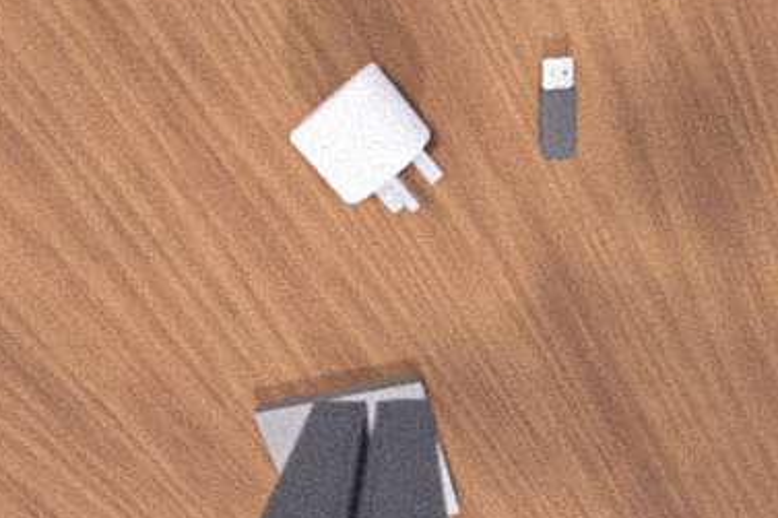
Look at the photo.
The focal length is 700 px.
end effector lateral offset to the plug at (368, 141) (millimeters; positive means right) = -21
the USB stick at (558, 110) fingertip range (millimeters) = 238
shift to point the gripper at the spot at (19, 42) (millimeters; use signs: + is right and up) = [-170, +30]
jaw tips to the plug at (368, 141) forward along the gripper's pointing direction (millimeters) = 202
